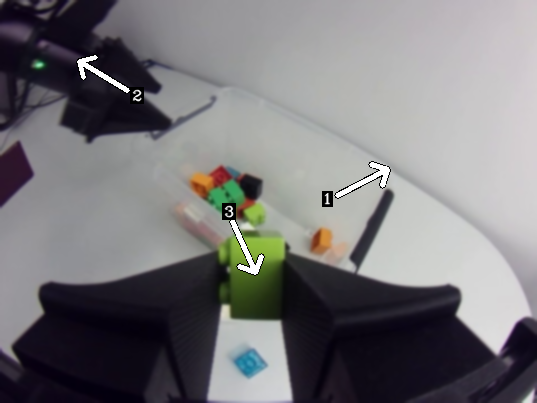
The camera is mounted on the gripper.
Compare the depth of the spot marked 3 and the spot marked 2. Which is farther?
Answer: spot marked 2
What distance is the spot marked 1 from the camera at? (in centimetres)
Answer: 28.2
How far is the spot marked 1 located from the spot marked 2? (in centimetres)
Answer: 33.3
